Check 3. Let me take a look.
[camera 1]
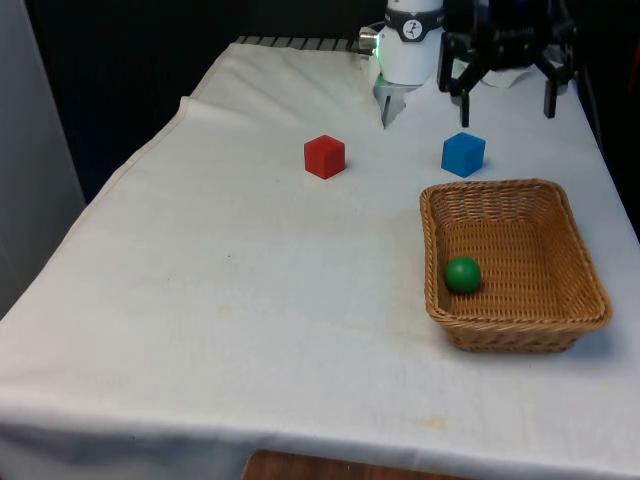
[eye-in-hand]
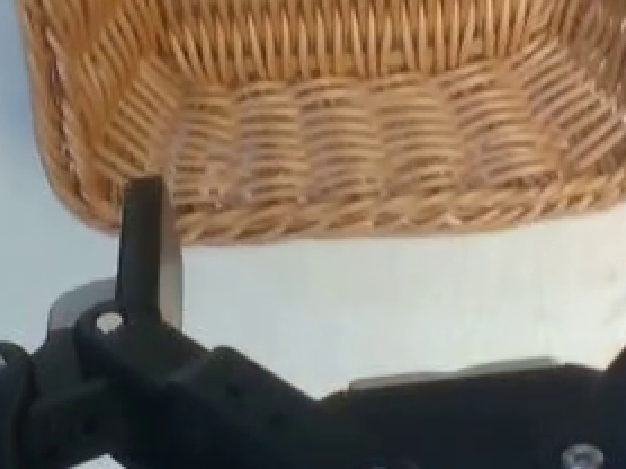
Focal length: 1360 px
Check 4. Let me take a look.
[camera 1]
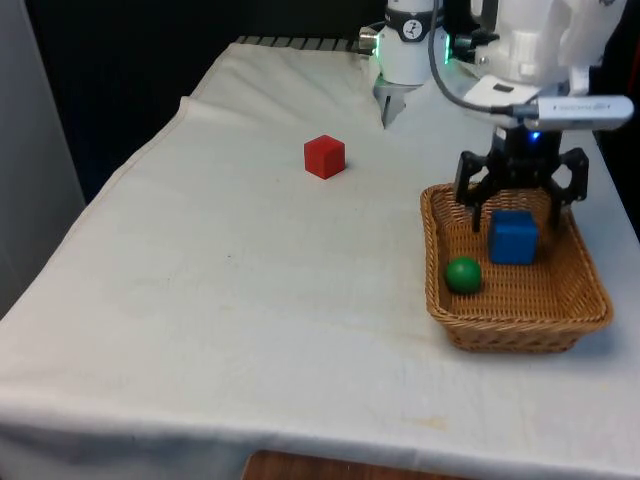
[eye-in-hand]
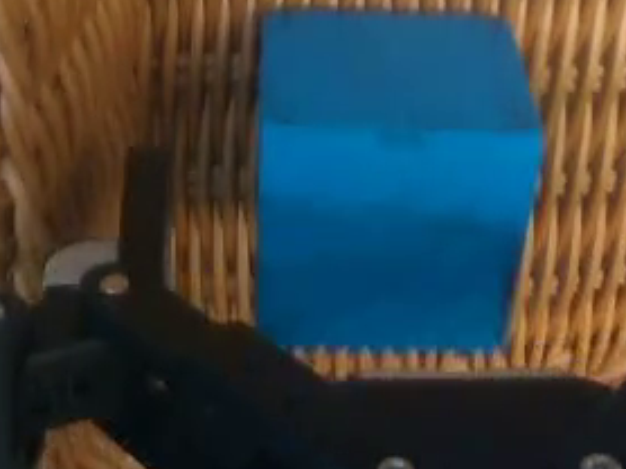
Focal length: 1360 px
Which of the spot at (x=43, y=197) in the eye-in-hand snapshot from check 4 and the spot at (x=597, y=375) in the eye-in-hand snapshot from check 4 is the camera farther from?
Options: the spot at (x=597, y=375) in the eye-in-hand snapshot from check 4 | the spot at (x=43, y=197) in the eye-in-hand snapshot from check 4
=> the spot at (x=597, y=375) in the eye-in-hand snapshot from check 4
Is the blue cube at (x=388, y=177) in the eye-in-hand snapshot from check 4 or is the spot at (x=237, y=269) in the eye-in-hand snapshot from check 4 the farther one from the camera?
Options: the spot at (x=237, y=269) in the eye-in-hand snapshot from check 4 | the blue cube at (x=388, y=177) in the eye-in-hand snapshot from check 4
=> the spot at (x=237, y=269) in the eye-in-hand snapshot from check 4
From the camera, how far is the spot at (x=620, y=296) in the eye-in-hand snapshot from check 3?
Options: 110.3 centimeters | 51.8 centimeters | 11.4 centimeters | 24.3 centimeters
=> 51.8 centimeters
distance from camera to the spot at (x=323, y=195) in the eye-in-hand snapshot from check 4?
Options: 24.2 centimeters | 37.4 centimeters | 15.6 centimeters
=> 24.2 centimeters
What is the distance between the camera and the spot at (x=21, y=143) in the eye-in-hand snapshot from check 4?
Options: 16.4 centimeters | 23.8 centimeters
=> 23.8 centimeters
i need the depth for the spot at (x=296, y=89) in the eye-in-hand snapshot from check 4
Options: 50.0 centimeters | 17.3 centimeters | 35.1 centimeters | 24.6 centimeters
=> 24.6 centimeters
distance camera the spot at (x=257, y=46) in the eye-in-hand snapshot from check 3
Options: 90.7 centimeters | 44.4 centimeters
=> 44.4 centimeters
